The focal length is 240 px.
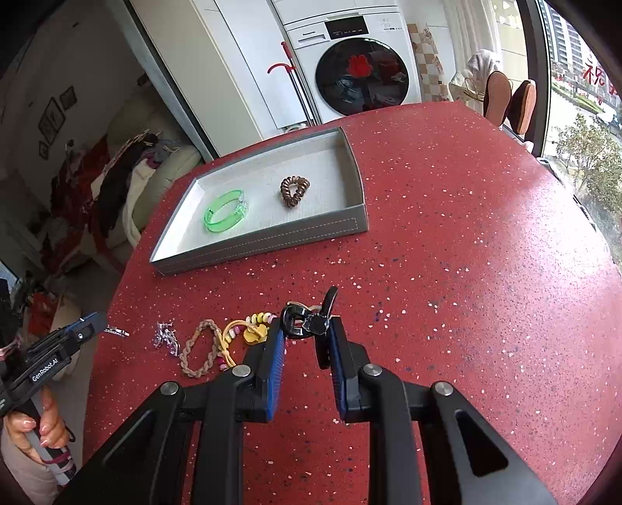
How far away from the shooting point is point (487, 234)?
18.4 cm

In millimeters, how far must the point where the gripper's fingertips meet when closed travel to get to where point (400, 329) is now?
84

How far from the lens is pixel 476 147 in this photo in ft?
0.855

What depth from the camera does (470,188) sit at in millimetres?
222

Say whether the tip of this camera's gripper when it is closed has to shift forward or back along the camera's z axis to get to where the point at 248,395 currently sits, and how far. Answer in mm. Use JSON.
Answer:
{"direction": "back", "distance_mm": 62}

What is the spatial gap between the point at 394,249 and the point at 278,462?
209mm

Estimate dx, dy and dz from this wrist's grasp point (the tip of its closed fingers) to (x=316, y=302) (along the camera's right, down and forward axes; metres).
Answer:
(0.009, -0.004, 0.080)

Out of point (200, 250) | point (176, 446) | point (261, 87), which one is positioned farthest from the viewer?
point (261, 87)

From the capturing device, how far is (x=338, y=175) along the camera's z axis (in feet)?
1.011

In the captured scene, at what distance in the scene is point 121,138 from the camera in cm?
117.5

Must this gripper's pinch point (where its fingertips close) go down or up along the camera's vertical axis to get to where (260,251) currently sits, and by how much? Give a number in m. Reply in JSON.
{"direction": "up", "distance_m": 0.051}

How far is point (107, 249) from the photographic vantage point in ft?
3.399

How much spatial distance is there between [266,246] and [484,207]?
9.78 inches

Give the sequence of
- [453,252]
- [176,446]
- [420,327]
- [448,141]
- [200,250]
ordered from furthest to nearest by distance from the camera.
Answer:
1. [448,141]
2. [200,250]
3. [453,252]
4. [420,327]
5. [176,446]

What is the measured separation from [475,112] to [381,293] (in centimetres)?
46.6

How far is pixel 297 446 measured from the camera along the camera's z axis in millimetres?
139

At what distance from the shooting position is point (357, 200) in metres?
0.260

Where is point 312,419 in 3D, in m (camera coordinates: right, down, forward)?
(0.006, 0.114, 0.150)

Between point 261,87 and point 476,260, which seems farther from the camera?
point 261,87

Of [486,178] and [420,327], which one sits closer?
[420,327]

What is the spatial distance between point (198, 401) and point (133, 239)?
1.245 metres

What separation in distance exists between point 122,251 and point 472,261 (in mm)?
1502

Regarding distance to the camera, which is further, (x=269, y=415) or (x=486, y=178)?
(x=486, y=178)

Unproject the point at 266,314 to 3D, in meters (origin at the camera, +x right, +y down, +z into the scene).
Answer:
(-0.034, 0.044, 0.209)

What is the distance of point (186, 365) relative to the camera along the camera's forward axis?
20.6 centimetres

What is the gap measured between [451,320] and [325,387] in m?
0.110

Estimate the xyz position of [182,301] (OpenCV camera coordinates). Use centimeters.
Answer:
(-15.3, 4.5, 26.9)
